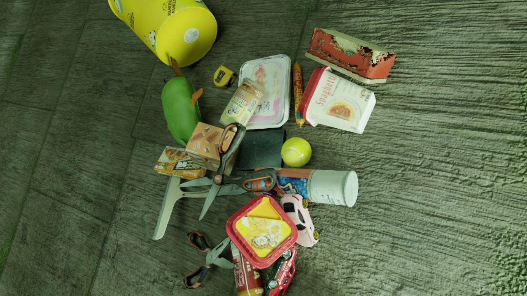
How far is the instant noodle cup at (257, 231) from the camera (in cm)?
75.4
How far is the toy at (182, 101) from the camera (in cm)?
100.3
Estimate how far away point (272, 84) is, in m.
0.86
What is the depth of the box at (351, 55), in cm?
77.1
